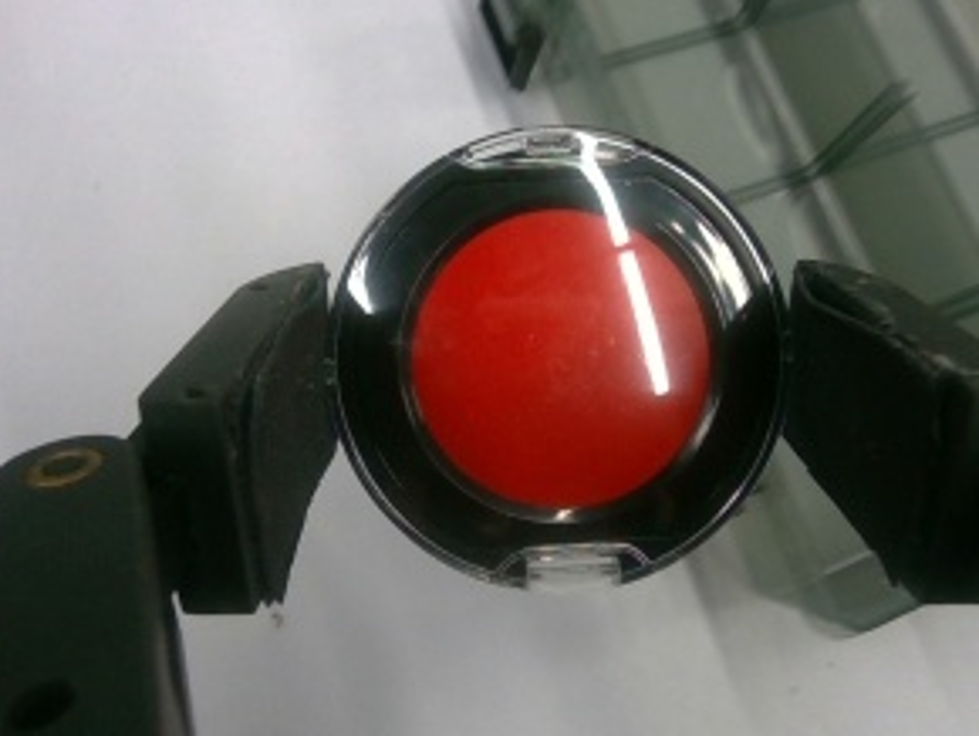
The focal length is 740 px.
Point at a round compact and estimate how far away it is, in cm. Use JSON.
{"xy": [558, 308], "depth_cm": 8.5}
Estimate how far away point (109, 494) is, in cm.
6.3
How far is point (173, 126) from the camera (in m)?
0.189
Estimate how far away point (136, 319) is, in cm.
17.6
